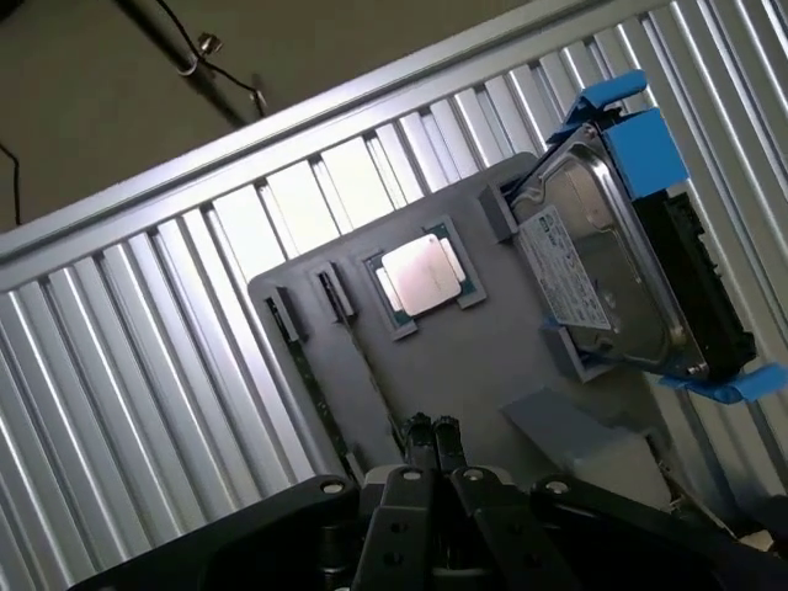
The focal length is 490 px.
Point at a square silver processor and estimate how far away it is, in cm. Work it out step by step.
Location: (422, 280)
Edge pixels: (385, 292), (455, 259)
Apparent span = √((455 - 385)² + (292 - 259)²) = 77 px
Physical span ≈ 4.8 cm
Distance from the camera = focal length · physical span / apparent span = 490 · 4.8 / 77 = 30.5 cm
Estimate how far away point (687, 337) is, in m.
0.17
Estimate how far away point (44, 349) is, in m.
0.32
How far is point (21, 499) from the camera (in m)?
0.32
